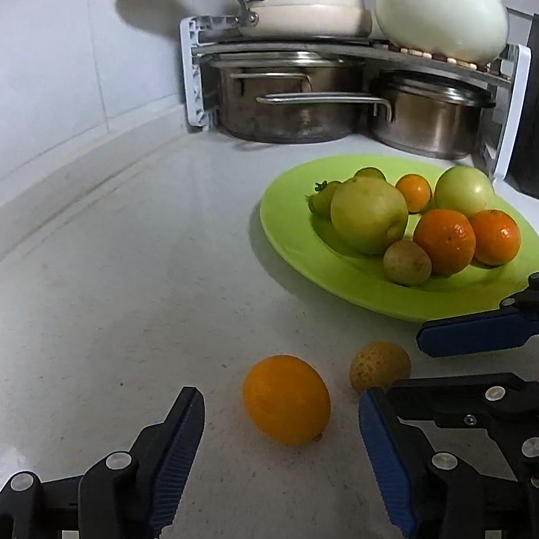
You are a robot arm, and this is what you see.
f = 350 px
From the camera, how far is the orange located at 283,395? ~12.6 cm
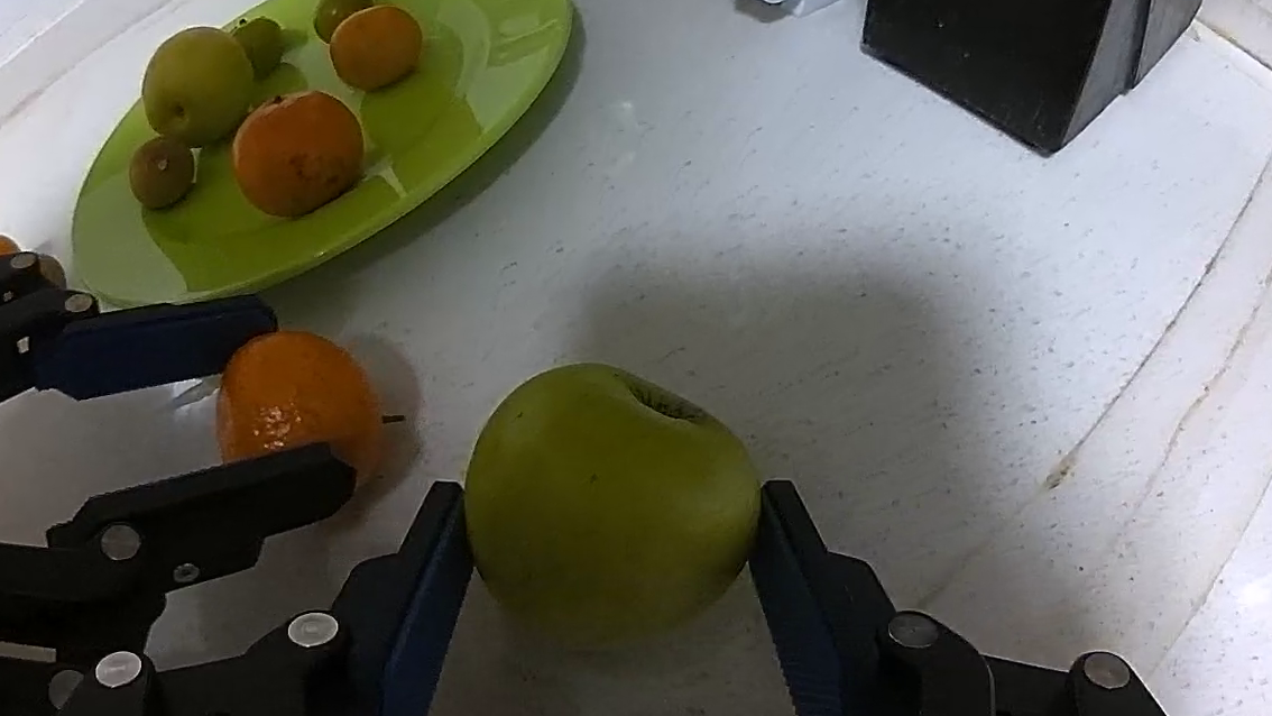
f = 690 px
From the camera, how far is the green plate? ~25.2 cm
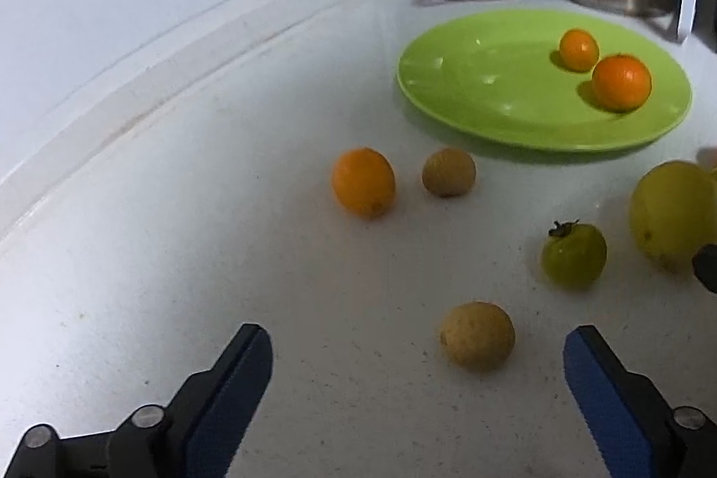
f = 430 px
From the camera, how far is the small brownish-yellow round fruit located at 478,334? ~14.9 cm
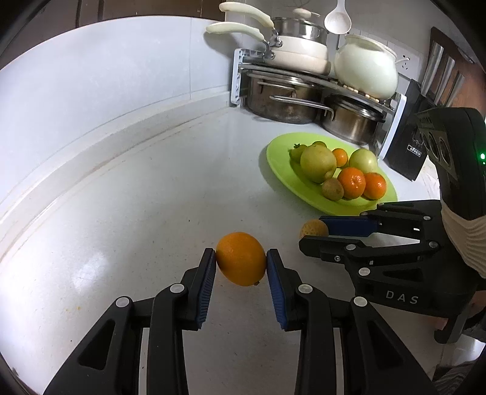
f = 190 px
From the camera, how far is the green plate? ~23.7 cm
